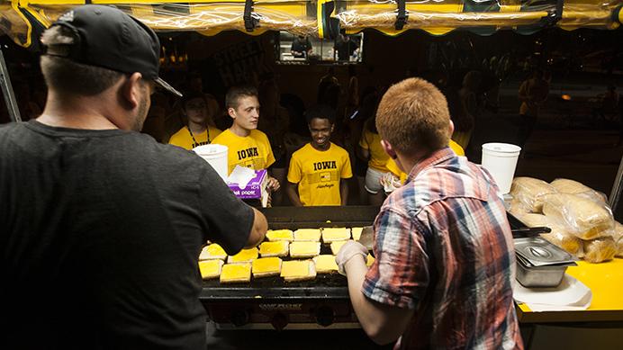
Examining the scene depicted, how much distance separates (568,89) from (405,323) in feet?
79.5

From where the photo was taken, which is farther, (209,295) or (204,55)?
(204,55)

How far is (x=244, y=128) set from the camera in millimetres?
3609

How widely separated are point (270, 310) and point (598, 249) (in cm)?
237

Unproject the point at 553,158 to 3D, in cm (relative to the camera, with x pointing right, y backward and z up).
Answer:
(622, -874, 42)

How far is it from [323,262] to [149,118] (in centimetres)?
372

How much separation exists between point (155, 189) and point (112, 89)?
370 mm

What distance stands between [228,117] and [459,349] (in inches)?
212

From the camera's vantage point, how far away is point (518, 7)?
258 centimetres

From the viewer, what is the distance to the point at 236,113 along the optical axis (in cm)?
357

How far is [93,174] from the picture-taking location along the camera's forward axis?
104 centimetres

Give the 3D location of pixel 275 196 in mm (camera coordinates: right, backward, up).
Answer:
(-407, -3885, -247)

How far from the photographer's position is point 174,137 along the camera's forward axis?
387 cm

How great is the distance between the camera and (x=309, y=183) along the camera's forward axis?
3725 mm

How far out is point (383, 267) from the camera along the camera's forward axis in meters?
1.26

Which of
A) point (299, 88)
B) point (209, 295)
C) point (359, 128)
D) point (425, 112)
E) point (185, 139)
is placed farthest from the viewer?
point (299, 88)

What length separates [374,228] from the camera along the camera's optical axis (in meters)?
1.37

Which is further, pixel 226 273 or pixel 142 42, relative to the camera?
pixel 226 273

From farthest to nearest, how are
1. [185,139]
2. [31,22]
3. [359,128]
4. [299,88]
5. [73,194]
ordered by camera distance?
[299,88] → [359,128] → [185,139] → [31,22] → [73,194]

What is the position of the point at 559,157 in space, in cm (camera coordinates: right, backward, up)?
(649, -888, 47)

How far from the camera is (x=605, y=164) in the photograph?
827cm

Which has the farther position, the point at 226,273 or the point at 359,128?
the point at 359,128

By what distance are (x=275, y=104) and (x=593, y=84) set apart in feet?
84.9
